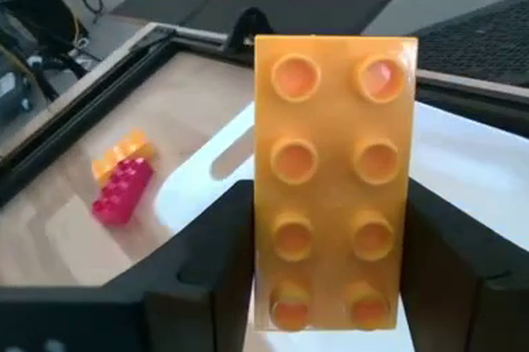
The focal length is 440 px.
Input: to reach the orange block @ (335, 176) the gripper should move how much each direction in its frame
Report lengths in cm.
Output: 0.2 cm right, 1.4 cm up, 1.6 cm back
